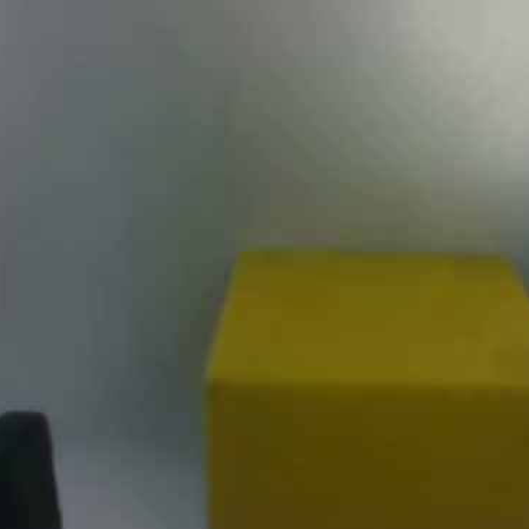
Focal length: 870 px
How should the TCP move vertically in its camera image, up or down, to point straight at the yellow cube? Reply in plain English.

Up, in the camera frame.

